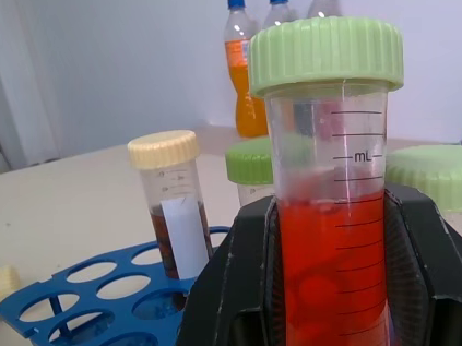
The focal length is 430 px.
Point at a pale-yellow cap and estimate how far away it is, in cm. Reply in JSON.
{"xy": [162, 148], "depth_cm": 19.5}
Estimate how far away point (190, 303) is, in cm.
6.8
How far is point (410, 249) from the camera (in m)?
0.077
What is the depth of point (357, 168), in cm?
8.7
